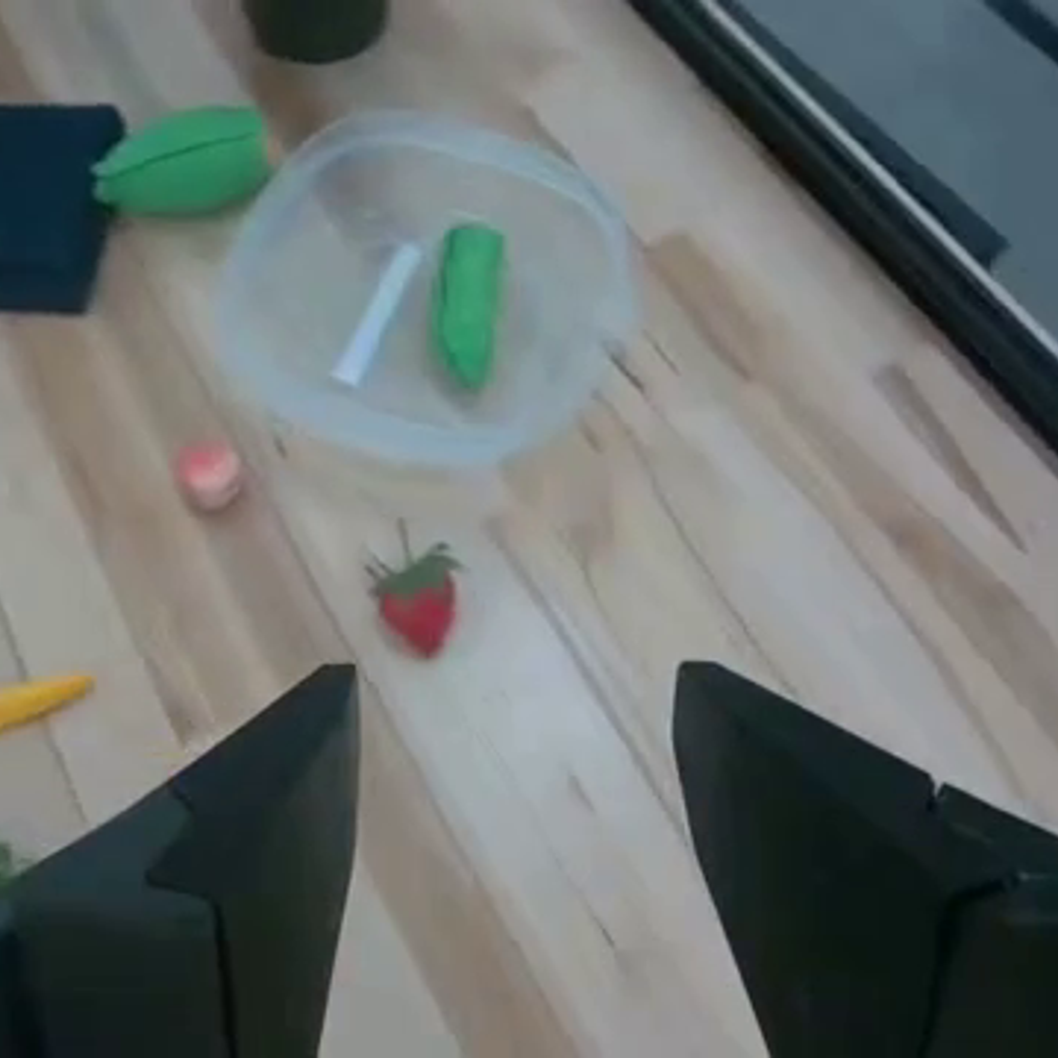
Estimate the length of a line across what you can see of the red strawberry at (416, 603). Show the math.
Physical size ≈ 3.1 cm
Edges: (379, 613), (453, 595)
Size in the image = √((453 − 379)² + (613 − 595)²) = 76 px
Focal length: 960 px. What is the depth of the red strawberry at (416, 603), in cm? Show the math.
Depth = focal length × physical size ÷ size in the image = 960 × 3.1 ÷ 76 = 39.2 cm
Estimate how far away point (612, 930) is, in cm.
35.5
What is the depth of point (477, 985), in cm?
34.7
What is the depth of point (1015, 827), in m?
0.067
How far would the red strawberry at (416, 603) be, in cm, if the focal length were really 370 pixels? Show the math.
Depth = focal length × physical size ÷ size in the image = 370 × 3.1 ÷ 76 = 15.1 cm
